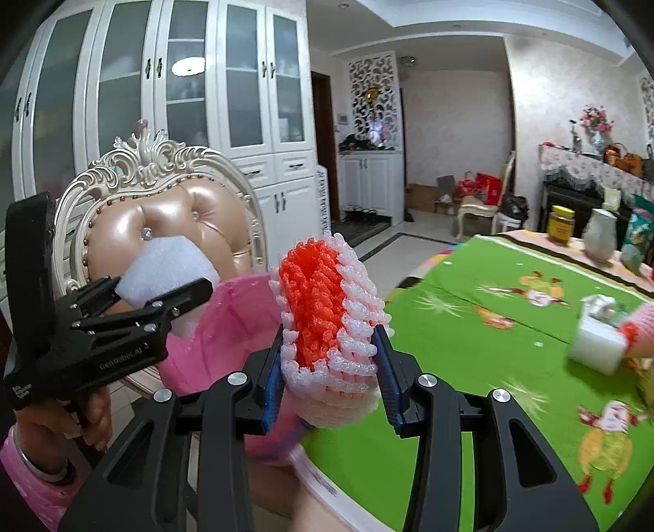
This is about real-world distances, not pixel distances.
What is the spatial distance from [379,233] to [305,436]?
9.690 feet

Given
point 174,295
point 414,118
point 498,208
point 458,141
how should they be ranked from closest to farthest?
point 174,295 < point 498,208 < point 458,141 < point 414,118

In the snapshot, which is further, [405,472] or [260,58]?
[260,58]

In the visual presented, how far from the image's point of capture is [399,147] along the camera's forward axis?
295.5 centimetres

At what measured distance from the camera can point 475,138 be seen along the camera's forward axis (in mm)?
2884

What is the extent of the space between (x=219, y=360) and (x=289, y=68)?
1912 millimetres

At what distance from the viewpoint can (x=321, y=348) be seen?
0.094m

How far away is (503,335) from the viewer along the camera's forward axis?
0.882 feet

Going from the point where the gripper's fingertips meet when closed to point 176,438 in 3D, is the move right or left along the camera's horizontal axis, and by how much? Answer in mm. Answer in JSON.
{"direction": "left", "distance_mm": 47}

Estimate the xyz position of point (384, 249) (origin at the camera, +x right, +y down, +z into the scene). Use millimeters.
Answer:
(568, -215, 2547)

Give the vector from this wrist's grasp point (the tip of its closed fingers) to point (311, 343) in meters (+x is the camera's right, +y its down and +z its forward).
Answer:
(-0.008, -0.008, -0.034)

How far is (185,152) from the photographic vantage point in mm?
473

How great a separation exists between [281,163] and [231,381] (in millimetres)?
1742

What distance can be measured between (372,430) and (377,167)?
322.3cm

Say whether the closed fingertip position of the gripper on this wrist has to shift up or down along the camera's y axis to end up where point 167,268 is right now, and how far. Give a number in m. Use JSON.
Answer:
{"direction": "up", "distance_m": 0.038}

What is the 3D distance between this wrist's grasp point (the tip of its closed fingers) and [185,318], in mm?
107

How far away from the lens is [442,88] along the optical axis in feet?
9.356

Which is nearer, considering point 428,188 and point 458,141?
point 458,141

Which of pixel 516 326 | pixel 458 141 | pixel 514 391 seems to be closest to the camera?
pixel 514 391

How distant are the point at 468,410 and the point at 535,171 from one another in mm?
2777

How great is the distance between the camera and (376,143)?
3129mm

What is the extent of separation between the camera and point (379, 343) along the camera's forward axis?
0.312ft

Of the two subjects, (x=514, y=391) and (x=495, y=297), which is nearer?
(x=514, y=391)

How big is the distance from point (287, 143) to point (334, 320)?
1.770 m

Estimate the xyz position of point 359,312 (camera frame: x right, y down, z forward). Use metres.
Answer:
(0.012, 0.017, 0.099)

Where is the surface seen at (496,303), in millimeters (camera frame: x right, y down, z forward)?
(264, 51, 332)

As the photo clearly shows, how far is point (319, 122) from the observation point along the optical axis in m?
2.922
